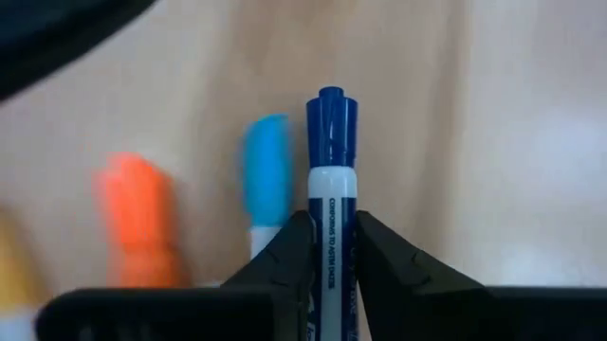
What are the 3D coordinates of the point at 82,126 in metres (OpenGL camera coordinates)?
(-0.077, 0.016, -0.106)

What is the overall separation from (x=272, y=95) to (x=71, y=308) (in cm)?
9.6

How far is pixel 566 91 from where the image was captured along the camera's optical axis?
0.466 ft

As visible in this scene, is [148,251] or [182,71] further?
[182,71]

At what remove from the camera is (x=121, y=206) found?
0.309 feet

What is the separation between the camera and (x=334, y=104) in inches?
3.77

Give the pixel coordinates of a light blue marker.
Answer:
[265, 170]

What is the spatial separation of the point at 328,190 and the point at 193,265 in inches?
2.14

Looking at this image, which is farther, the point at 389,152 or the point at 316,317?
the point at 389,152

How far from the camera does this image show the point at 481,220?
126 millimetres

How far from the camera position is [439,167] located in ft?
0.41

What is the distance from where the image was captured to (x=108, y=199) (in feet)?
0.34

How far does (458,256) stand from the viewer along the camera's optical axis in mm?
122

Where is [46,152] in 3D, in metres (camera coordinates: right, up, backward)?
(-0.087, 0.007, -0.103)

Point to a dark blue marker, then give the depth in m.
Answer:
(330,180), 0.093 m

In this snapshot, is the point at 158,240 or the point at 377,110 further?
the point at 377,110

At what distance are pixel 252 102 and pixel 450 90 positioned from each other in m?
0.08

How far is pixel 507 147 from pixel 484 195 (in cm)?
2.5

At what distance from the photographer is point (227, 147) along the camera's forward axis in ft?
0.37

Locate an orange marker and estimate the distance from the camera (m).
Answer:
(137,213), 0.094 m
